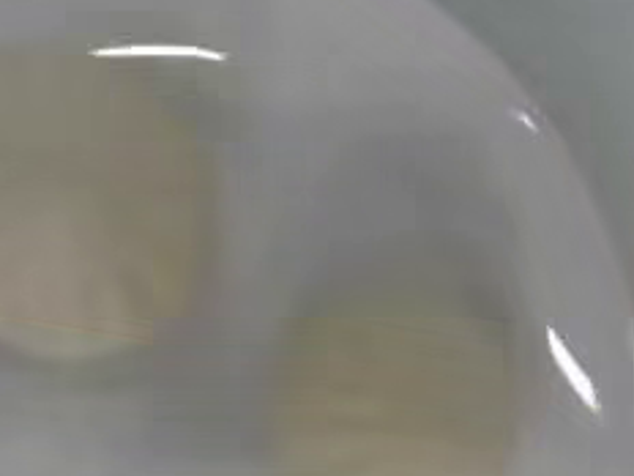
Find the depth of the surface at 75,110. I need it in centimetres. Roughly 26.3 cm
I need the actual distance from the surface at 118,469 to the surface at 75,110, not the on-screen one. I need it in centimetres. Roughly 10.5 cm
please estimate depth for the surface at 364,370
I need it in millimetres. Roughly 292 mm
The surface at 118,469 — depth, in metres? Roughly 0.265 m
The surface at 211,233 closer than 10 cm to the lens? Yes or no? No
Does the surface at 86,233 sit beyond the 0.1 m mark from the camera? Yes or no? Yes
